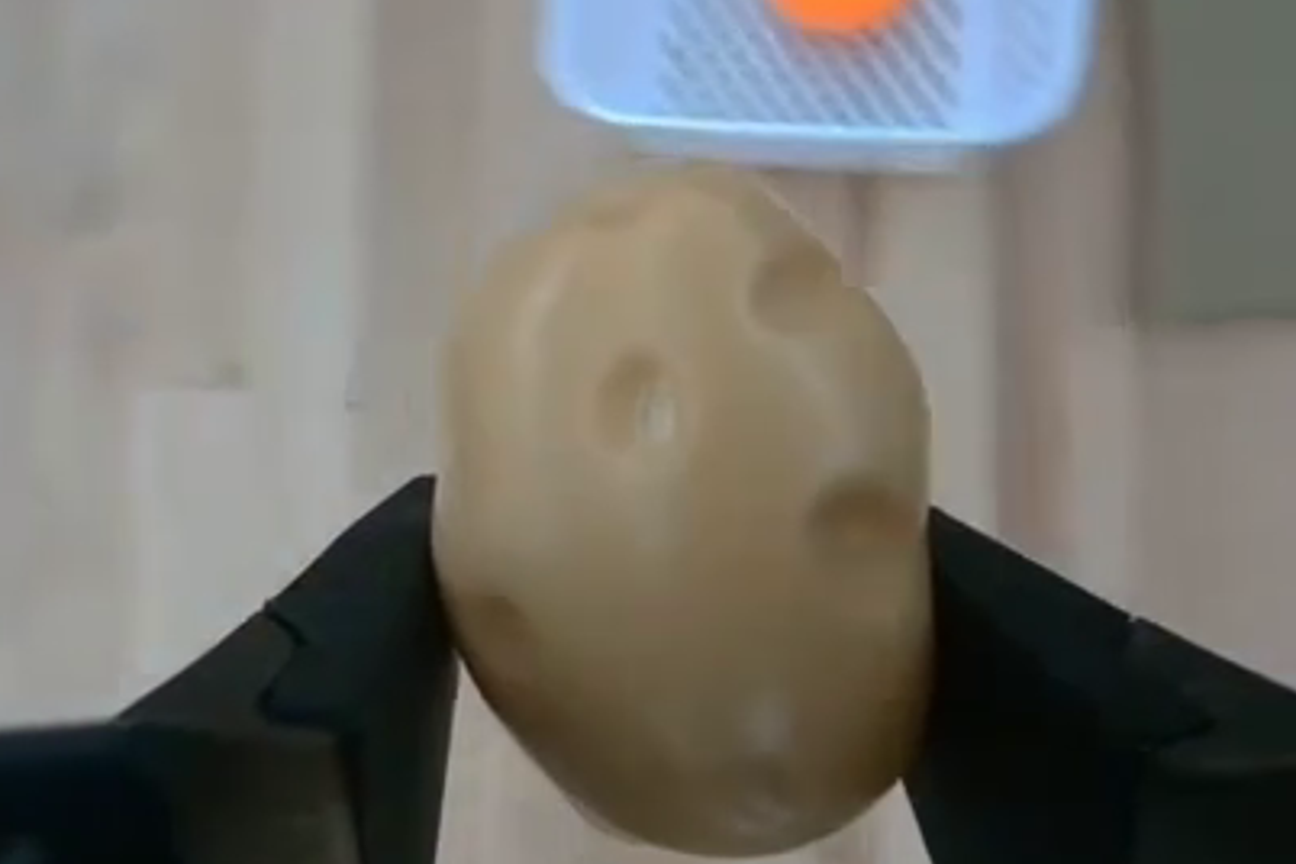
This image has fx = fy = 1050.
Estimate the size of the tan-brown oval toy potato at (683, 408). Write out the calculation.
Physical span ≈ 5.7 cm
Opposite edges: (683, 169), (683, 849)
Span in the image = 849 − 169 = 680 px
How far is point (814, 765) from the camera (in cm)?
8.1
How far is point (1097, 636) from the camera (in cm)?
7.2
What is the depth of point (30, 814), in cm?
3.5
